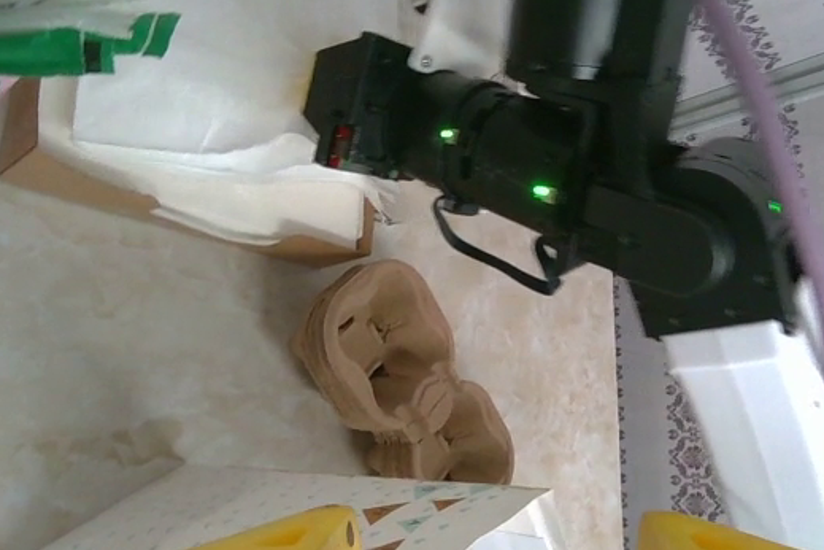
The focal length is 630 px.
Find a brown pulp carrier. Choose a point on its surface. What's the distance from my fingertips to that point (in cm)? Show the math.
Where the fingertips would meet: pixel (499, 538), depth: about 9.4 cm
Brown pulp carrier: pixel (402, 377), depth: about 45.6 cm
Ahead = object depth - fingertip depth = 45.6 - 9.4 = 36.2 cm
Right of the fingertips: about -6.8 cm
Down from the fingertips: about 1.5 cm
Straight-line distance = sqrt(ahead^2 + right^2 + down^2) = sqrt(36.2^2 + (-6.8)^2 + 1.5^2) = 36.9 cm
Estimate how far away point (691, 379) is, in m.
0.261
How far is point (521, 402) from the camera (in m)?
0.655
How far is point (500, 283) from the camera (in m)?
0.653
